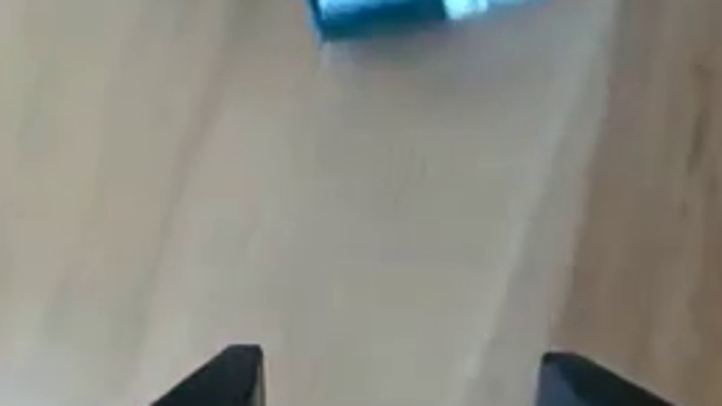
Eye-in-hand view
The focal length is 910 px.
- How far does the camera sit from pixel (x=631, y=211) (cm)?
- 15.8 centimeters
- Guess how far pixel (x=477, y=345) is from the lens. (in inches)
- 6.5 inches
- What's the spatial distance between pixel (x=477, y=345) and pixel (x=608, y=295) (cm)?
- 2.5 centimeters
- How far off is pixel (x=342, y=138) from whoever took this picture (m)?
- 0.175 meters
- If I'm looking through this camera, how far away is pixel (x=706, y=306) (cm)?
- 15.4 centimeters
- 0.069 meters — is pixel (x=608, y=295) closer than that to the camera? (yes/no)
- No
